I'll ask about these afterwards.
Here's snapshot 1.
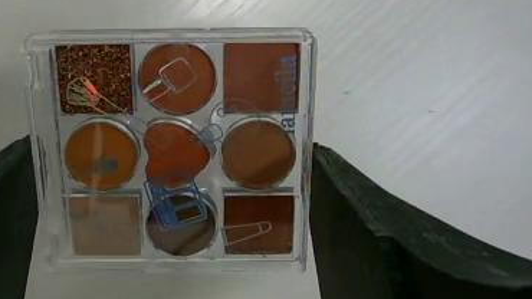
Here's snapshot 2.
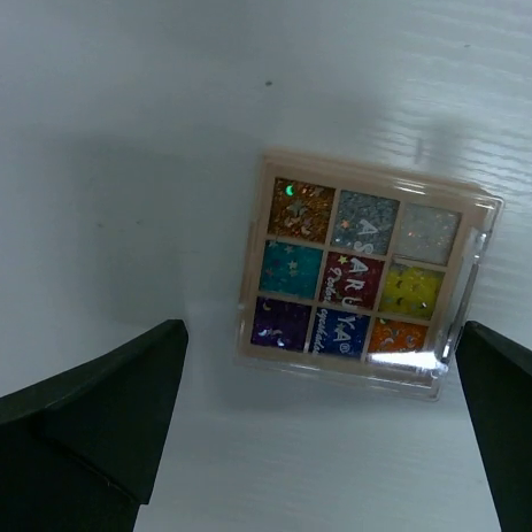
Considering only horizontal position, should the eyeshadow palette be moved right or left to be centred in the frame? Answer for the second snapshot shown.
left
